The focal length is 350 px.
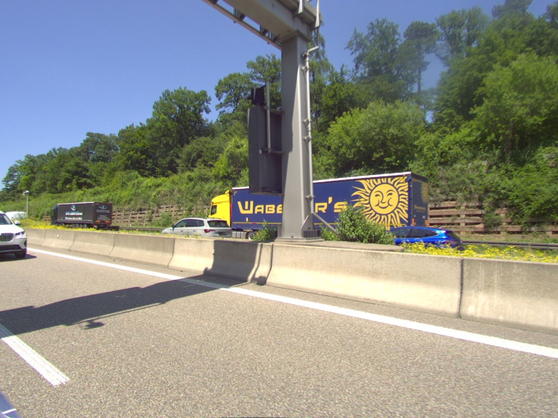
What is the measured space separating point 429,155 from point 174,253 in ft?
81.7

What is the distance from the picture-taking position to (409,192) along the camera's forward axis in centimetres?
1808

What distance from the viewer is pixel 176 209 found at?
48.0 meters

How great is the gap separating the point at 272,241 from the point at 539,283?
15.6 ft

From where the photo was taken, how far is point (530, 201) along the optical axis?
932 inches

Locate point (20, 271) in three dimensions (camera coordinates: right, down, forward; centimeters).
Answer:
(-685, 161, 878)

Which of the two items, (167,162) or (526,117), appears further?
(167,162)

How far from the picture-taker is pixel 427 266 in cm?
540

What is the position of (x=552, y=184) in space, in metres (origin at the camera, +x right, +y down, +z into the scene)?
(17.29, -1.55, 23.28)

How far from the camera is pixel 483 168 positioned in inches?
1033

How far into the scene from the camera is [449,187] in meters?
18.4

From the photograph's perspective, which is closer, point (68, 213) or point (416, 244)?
point (416, 244)

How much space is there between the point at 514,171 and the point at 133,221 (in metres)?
49.4

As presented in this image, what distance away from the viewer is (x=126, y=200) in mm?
57090

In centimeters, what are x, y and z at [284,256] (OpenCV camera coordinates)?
(9, 94, 708)

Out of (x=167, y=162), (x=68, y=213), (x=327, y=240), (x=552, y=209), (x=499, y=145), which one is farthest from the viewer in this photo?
(x=167, y=162)

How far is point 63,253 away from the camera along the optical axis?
1304cm

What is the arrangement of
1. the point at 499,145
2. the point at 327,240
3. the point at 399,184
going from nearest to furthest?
the point at 327,240, the point at 399,184, the point at 499,145

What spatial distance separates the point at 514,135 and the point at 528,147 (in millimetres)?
1214

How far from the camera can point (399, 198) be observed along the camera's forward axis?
18.4m

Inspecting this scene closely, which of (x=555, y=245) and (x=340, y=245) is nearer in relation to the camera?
(x=340, y=245)

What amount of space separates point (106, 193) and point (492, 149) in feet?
206

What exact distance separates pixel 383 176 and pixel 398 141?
12.0 m
